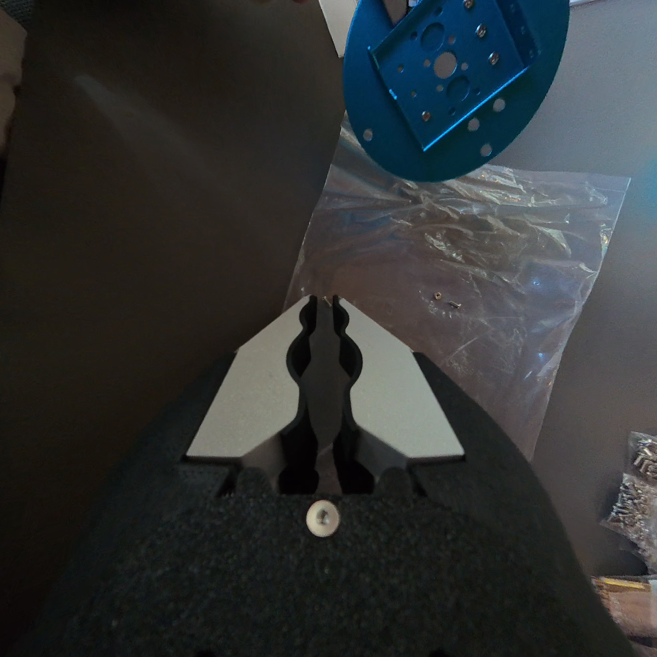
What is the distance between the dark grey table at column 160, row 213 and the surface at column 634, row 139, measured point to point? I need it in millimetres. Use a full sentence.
From the dark grey table at column 160, row 213 to the surface at column 634, row 139 it is 316 mm.

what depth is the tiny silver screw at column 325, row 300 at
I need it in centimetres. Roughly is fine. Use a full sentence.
Measured from the camera, the tiny silver screw at column 325, row 300 is 16 cm away.

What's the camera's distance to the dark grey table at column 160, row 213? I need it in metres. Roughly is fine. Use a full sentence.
From where the picture was taken, the dark grey table at column 160, row 213 is about 0.15 m away.

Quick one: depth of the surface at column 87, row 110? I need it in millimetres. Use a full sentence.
The distance from the camera to the surface at column 87, row 110 is 143 mm.

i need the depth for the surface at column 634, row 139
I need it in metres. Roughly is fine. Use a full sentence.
From the viewpoint of this photo, the surface at column 634, row 139 is 0.19 m away.

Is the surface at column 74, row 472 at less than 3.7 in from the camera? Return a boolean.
false

